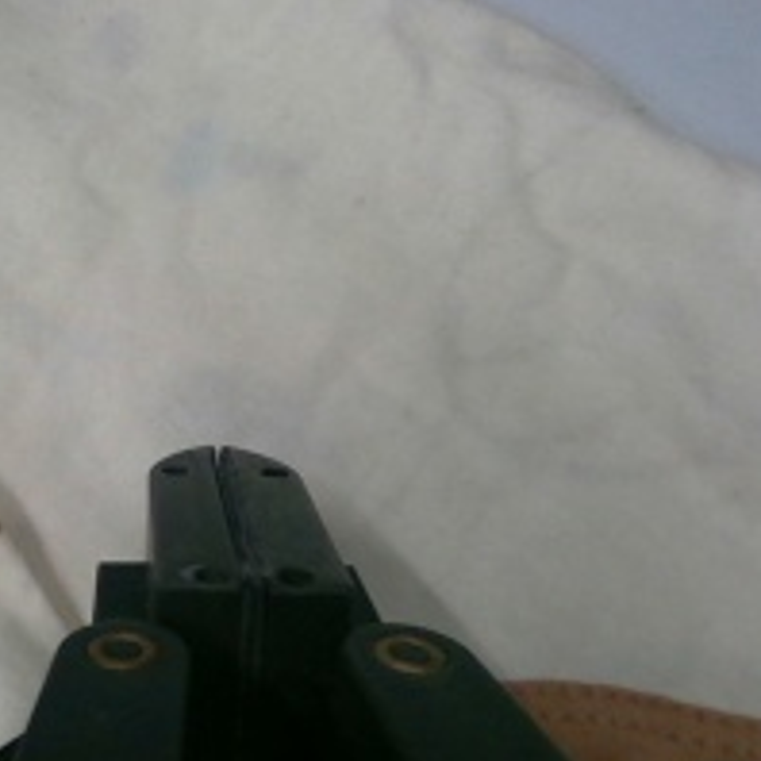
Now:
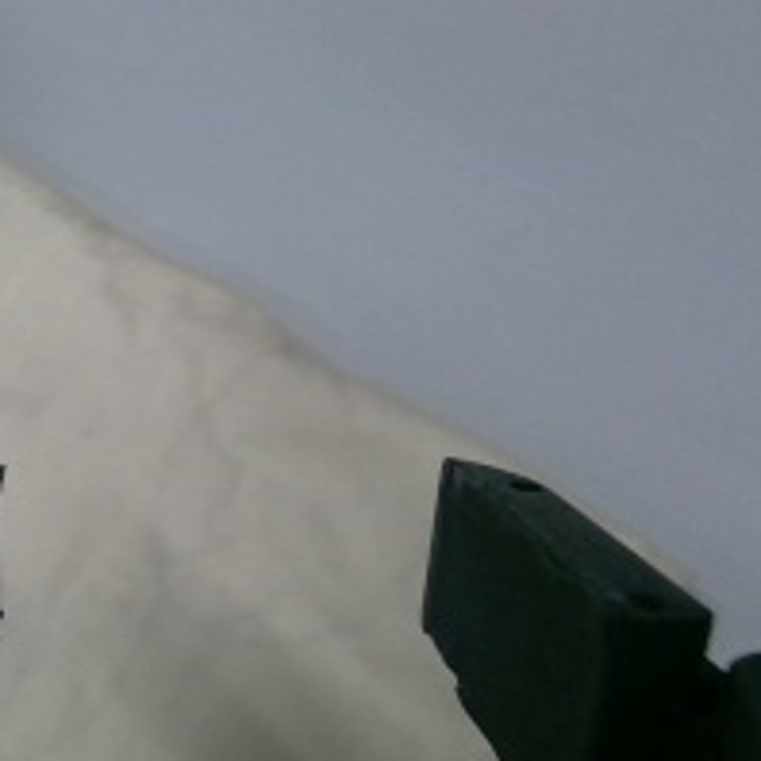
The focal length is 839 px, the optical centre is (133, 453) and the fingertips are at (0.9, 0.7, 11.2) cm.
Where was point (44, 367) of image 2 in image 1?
[305, 121]
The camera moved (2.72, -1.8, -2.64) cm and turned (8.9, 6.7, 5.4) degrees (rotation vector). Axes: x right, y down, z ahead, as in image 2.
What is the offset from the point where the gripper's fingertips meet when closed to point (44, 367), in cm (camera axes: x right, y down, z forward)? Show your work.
Same point in image 1: (305, 121)
Lens distortion: small
Without the rotation = (305, 121) rotated by (-8.9, -6.7, -5.4) degrees = (175, 259)
Disparity in x = 175 − 44 = 131 px
Pixels from centre = 175 − 133 = 42 px
Depth = (focal length × move right − pixels from centre × move ahead) ÷ disparity = (839 × 2.72 − 42 × (-2.64)) ÷ 131 = (2282.08 − (-110.88)) ÷ 131 = 2392.96 ÷ 131 = 18.3 cm
Right of the camera = (x − centre x) × depth ÷ focal length = (44 − 133) × 18.3 ÷ 839 = -1.9 cm
Down from the camera = (y − centre y) × depth ÷ focal length = (367 − 453) × 18.3 ÷ 839 = -1.9 cm
From the fingertips = (right, down, depth) − fingertips = (-1.9, -1.9, 18.3) − (0.9, 0.7, 11.2) = (-2.8, -2.6, 7.1) cm
Between the fingers? no
